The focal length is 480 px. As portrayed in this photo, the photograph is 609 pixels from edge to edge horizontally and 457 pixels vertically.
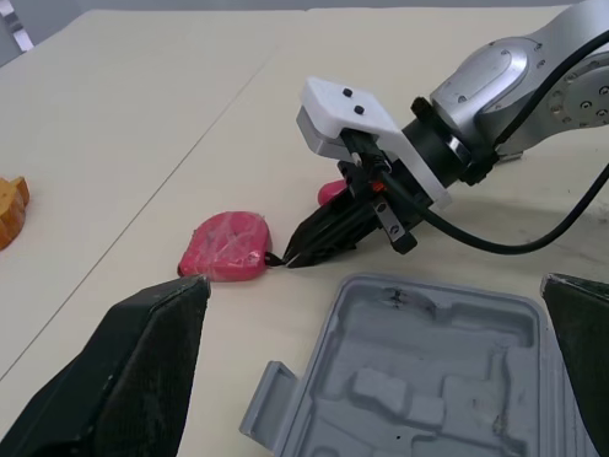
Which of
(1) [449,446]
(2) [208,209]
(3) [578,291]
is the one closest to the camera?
(3) [578,291]

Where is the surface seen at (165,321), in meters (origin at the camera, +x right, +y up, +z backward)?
(-0.022, -0.015, -0.077)

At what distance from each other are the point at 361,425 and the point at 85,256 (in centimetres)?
25.5

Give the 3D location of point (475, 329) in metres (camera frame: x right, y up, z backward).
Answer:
(0.096, -0.057, -0.265)

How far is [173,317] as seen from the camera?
8.0cm

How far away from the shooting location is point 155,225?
1.282 feet

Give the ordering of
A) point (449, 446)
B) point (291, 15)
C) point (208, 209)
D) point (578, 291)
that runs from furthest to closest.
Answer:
point (291, 15), point (208, 209), point (449, 446), point (578, 291)

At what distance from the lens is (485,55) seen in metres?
0.268

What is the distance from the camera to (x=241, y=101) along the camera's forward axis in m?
0.519

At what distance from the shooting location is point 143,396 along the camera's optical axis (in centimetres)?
6.8

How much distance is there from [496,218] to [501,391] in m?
0.138

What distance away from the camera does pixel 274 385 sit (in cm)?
23.8

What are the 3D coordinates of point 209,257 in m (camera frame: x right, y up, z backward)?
(-0.065, -0.020, -0.334)

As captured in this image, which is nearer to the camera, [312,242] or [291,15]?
[312,242]

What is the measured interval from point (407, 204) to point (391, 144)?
0.113 feet

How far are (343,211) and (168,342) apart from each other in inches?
9.17

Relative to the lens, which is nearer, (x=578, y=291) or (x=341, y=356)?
(x=578, y=291)

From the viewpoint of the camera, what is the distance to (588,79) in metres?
0.232

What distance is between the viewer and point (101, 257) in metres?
0.375

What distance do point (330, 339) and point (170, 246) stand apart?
161 mm

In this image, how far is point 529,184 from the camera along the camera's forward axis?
35.4cm

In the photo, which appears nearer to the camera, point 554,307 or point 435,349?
point 554,307

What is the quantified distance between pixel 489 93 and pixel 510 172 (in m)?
0.129
